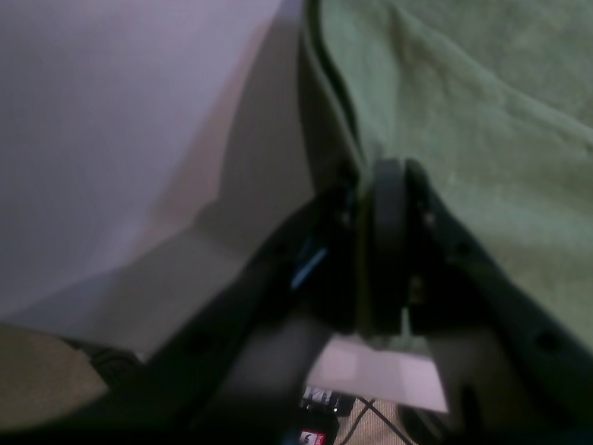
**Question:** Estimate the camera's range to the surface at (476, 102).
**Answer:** 13.2 cm.

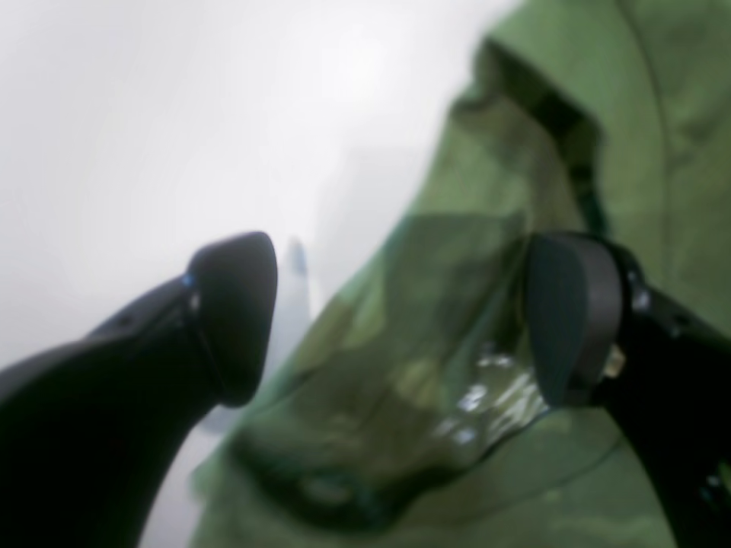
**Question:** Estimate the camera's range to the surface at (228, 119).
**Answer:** 14.2 cm.

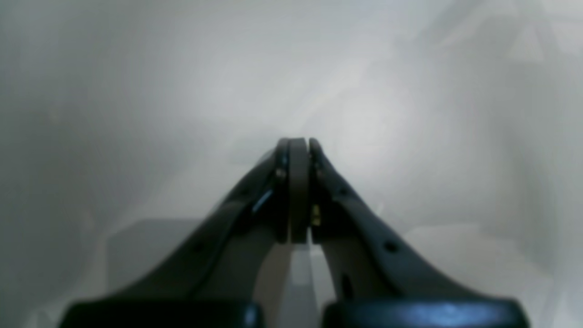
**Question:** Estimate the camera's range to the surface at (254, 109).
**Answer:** 13.2 cm.

